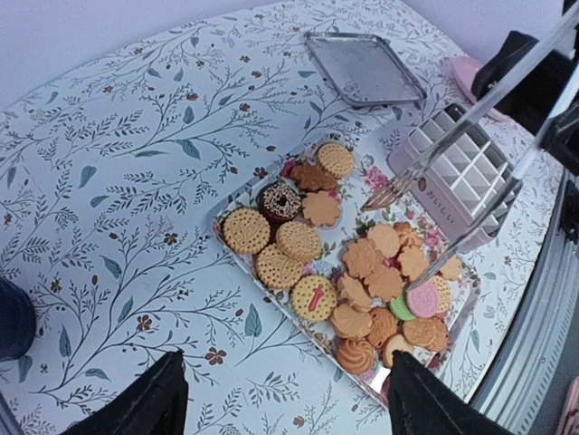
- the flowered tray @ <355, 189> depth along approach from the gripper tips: 28.9 centimetres
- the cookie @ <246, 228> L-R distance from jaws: 4.2 centimetres left
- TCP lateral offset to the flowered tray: 8.3 centimetres right
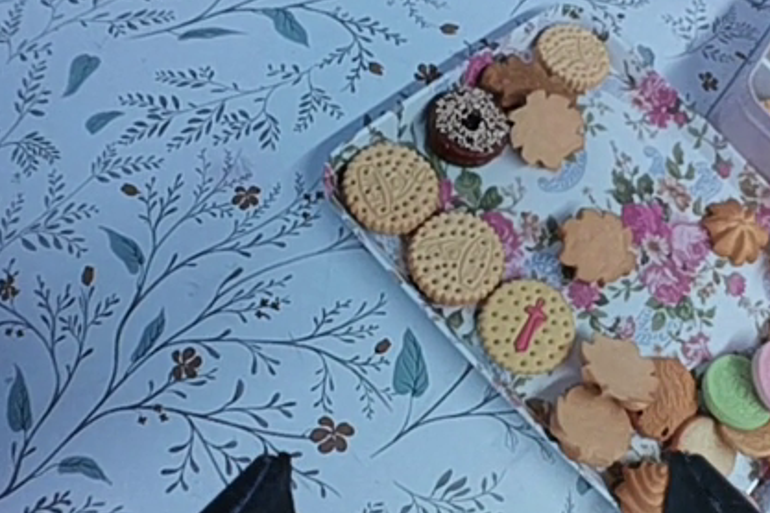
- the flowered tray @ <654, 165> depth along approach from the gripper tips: 27.4 centimetres
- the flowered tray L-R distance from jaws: 10.5 centimetres right
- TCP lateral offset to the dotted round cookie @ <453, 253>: 1.3 centimetres left
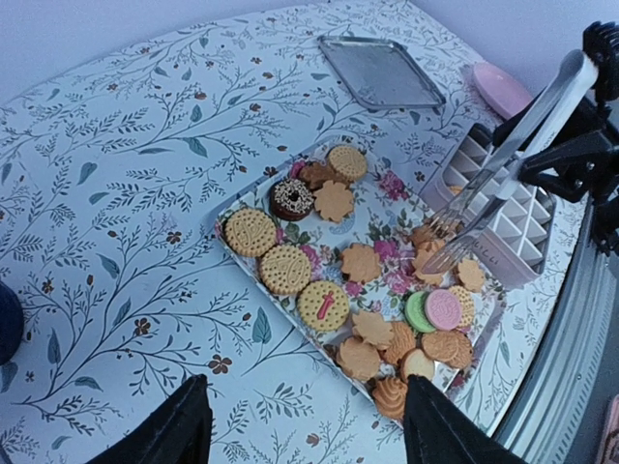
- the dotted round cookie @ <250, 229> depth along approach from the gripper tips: 21.4 centimetres
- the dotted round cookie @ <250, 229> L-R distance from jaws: 5.5 centimetres left
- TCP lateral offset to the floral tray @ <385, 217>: 8.8 centimetres right
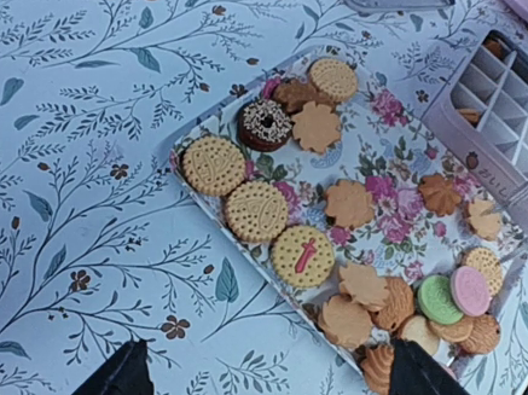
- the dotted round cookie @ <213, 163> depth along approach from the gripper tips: 21.8 centimetres
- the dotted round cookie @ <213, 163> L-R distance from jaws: 4.4 centimetres left
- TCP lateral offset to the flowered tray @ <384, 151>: 10.4 centimetres right
